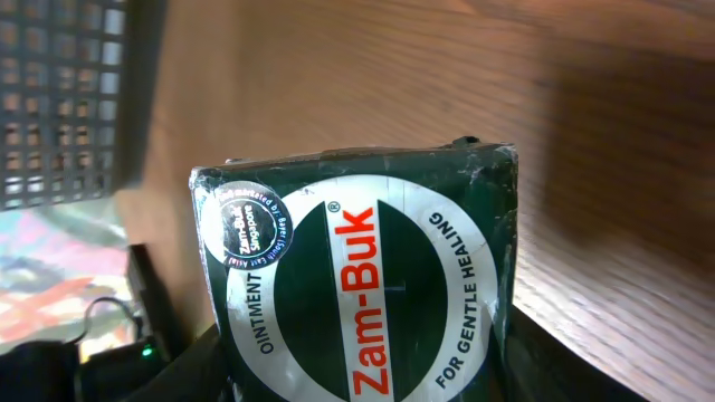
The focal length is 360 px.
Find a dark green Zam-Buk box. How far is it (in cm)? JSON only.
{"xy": [359, 238], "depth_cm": 7.0}
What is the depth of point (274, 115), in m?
0.25
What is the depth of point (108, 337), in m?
1.03
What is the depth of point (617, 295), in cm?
11.0
